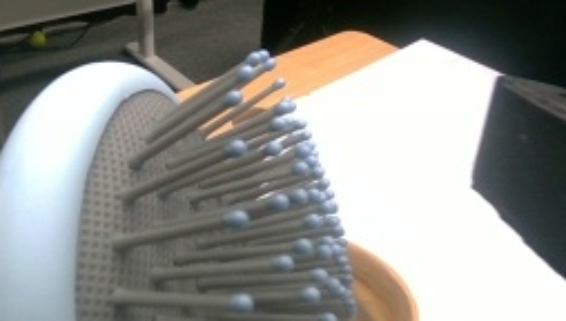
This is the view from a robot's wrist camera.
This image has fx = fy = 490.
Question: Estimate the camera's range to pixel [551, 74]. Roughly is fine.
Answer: Approximately 117 cm

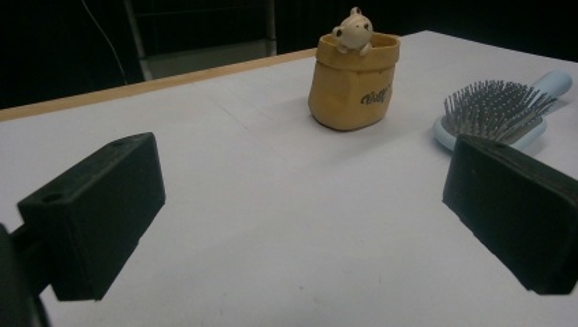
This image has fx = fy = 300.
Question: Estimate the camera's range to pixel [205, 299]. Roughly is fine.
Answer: Approximately 15 cm

